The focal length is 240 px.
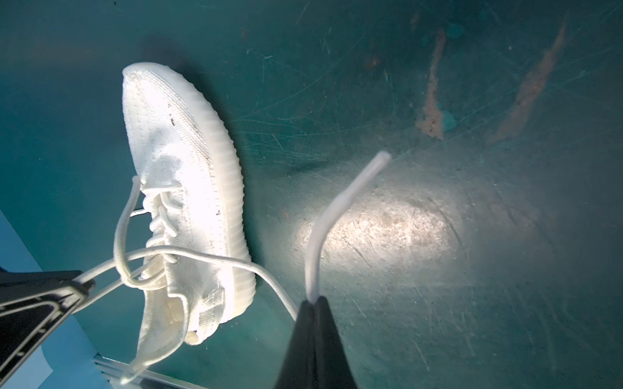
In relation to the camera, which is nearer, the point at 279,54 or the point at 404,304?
the point at 279,54

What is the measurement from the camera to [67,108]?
27.6 cm

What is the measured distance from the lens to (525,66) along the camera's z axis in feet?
0.395

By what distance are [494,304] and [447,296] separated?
30 mm

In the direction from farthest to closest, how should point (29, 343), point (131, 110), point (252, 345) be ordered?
point (252, 345)
point (131, 110)
point (29, 343)

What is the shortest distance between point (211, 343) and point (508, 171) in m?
0.412

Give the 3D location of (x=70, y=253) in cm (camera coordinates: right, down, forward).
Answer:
(-43.3, 9.8, 43.9)

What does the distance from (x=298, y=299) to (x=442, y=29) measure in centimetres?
24.6

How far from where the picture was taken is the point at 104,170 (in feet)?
0.971

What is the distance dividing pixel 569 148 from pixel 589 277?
0.265ft

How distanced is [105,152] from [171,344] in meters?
0.223

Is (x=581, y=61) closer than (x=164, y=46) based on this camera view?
Yes

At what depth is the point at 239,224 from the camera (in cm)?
22.5

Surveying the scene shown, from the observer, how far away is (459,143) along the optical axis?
5.75 inches

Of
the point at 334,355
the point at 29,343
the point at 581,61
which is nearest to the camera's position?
the point at 334,355

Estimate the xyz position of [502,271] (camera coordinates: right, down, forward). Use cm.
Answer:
(13.1, 4.9, 17.0)

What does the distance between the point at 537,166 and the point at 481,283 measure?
0.086m

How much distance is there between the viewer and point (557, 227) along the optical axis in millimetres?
146

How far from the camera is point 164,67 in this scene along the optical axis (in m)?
0.180

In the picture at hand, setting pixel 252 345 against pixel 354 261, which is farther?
pixel 252 345

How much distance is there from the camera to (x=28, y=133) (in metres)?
0.331

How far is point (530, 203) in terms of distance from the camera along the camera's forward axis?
146 mm

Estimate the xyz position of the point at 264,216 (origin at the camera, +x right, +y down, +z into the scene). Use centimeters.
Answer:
(-4.4, 1.8, 22.9)
